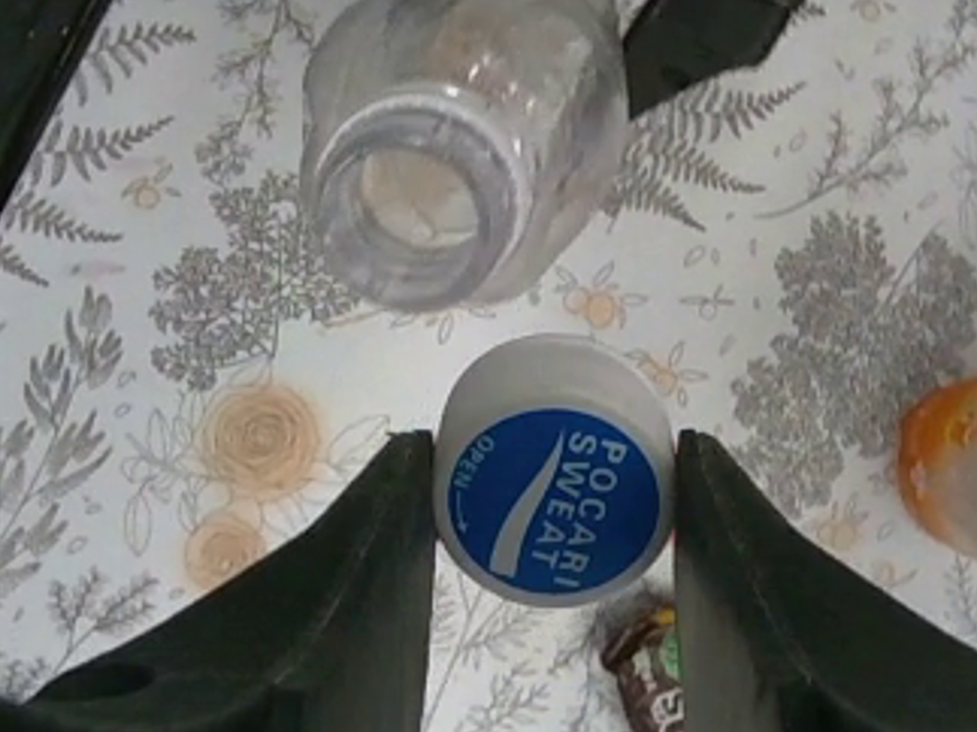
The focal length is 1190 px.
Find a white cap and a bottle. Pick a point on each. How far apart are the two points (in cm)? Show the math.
White cap: at (552, 446), depth ≈ 13.8 cm
Bottle: at (464, 101), depth ≈ 17.2 cm
Offset across the image ≈ 4.8 cm
Depth offset = 17.2 - 13.8 = 3.4 cm
Total distance = sqrt(offset across the image^2 + depth offset^2) = sqrt(4.8^2 + 3.4^2) = 5.9 cm
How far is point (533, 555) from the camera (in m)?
0.139
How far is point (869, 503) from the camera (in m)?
0.463
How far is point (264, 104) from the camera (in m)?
0.404
